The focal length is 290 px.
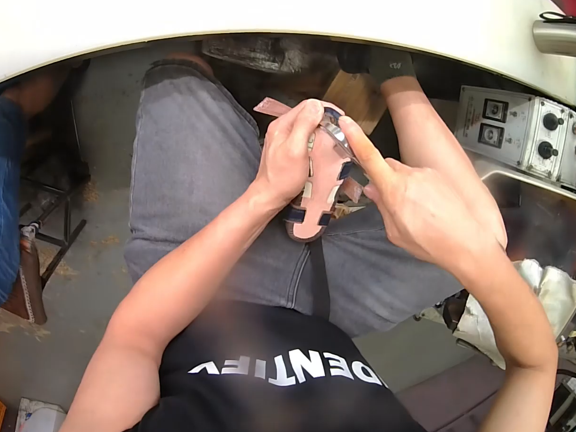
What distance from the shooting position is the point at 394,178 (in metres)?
0.240

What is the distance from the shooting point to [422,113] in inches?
17.22

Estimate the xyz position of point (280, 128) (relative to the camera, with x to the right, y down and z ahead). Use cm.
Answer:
(-0.8, -9.1, 29.7)

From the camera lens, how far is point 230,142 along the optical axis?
0.374 metres

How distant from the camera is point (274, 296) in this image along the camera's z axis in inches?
13.78

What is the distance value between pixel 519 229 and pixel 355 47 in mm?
577

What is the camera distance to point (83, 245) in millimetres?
1087

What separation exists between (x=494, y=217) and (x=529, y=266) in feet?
0.360

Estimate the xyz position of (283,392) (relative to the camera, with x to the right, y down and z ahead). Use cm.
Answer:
(-0.4, 15.2, 21.8)

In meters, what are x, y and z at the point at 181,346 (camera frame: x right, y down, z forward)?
(-0.123, 0.152, 0.297)

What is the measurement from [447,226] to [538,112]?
572mm

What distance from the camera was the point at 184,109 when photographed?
0.343m

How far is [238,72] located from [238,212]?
0.808 m

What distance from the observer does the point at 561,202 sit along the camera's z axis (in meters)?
0.454

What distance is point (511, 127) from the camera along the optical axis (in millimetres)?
540

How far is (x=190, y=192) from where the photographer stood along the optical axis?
1.194 feet

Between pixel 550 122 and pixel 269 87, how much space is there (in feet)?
2.824

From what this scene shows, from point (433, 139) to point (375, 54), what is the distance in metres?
0.208
